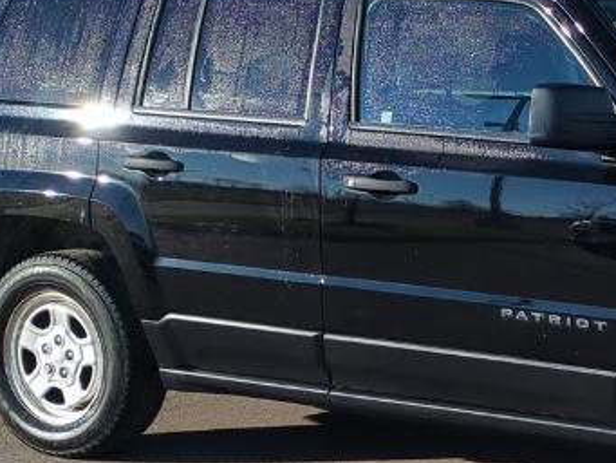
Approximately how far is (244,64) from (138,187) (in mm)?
611

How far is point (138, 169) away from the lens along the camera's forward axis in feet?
19.0

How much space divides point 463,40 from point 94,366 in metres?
1.97

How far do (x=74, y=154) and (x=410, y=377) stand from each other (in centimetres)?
165

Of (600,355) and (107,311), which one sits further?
(107,311)

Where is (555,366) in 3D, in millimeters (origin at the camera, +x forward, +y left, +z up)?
(4878, -796, -435)

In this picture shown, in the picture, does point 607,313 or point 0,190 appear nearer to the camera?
point 607,313

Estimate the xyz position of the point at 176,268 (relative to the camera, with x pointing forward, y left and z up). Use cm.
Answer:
(572, 48, -14)

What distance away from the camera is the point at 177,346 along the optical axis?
5.78m

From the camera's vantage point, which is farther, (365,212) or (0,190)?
(0,190)

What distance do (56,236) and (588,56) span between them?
2487 mm

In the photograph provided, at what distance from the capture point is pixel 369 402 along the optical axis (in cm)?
535

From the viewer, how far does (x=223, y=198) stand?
558cm

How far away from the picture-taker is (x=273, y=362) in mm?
5566

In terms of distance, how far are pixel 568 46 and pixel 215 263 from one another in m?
1.54

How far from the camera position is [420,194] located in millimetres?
5114

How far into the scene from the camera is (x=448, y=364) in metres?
5.10

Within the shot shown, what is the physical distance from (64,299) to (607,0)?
243 centimetres

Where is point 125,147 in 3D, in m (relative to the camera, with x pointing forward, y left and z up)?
(5.84, 0.67, 0.31)

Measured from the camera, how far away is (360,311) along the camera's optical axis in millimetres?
5287

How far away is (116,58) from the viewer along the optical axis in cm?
599
